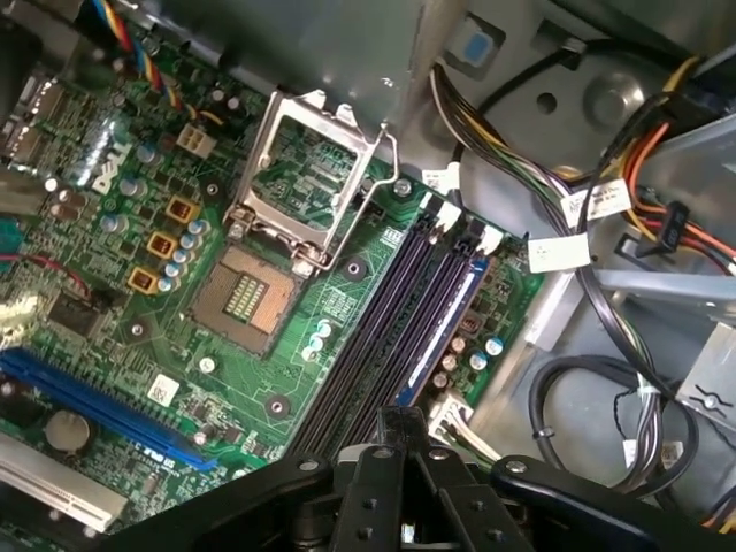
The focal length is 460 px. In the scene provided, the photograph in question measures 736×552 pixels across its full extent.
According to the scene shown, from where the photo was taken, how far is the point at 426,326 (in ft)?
0.679

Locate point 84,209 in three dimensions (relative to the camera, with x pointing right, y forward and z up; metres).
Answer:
(-0.132, 0.210, 0.033)

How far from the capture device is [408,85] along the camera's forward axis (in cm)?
13.9

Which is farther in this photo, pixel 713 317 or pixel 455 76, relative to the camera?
pixel 455 76

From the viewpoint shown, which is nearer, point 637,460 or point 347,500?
point 347,500

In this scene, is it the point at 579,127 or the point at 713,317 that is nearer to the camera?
the point at 713,317

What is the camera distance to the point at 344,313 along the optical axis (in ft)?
0.698

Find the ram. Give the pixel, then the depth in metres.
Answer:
[444, 334], 0.191 metres

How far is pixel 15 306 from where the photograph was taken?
21.2 cm

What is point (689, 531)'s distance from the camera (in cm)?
8.0

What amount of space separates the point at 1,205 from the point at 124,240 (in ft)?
0.157

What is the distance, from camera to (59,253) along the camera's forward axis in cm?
21.1

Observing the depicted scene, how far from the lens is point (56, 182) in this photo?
0.679 feet

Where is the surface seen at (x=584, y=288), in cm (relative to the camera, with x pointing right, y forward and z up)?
(8.9, 18.5, -0.3)

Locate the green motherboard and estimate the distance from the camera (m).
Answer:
(138, 208), 0.210 m

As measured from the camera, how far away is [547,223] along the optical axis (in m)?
0.221

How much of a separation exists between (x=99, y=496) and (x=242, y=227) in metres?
0.141

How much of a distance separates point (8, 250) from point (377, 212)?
0.562 ft
